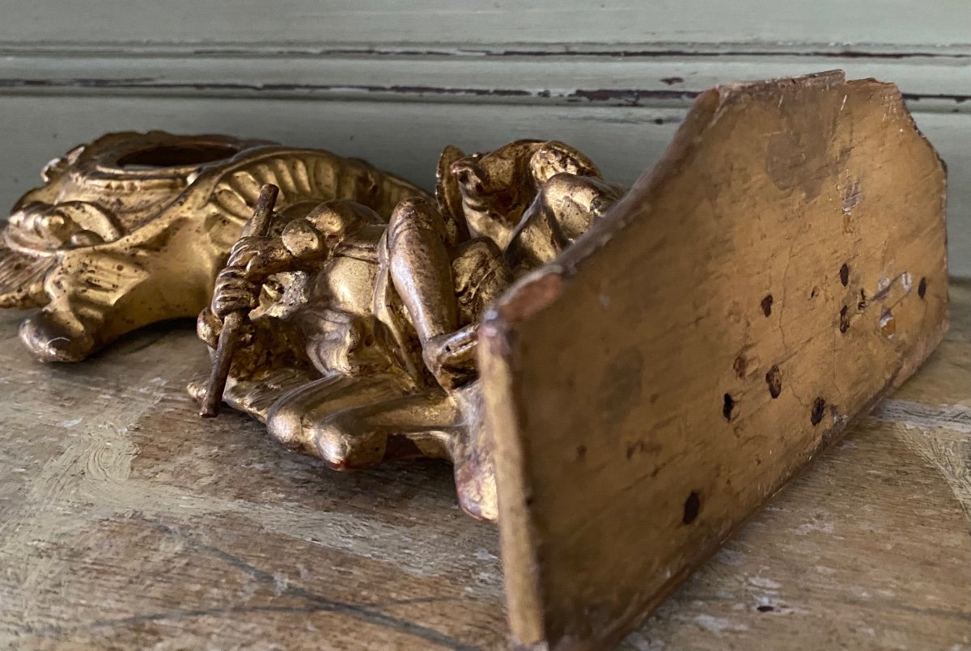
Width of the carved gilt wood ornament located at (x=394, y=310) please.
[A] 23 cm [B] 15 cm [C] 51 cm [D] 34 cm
[B]

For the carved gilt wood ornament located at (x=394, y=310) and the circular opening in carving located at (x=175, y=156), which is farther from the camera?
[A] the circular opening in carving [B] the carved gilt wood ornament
[A]

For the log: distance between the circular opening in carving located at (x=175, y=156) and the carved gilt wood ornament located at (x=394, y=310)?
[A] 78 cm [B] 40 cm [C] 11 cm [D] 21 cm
[D]

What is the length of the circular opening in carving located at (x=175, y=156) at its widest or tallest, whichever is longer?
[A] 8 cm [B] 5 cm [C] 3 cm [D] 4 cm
[B]

